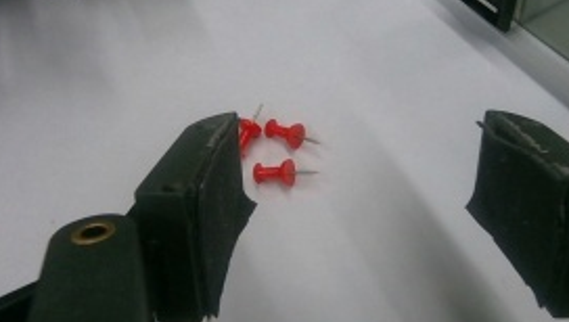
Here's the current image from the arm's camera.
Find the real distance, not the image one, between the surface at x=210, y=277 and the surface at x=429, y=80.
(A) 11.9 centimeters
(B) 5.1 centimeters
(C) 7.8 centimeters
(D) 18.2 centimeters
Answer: A
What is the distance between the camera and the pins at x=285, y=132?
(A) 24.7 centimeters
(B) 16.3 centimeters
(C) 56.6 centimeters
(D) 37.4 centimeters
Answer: B
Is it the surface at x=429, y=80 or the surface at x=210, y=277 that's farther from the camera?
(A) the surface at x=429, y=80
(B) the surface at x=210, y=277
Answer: A
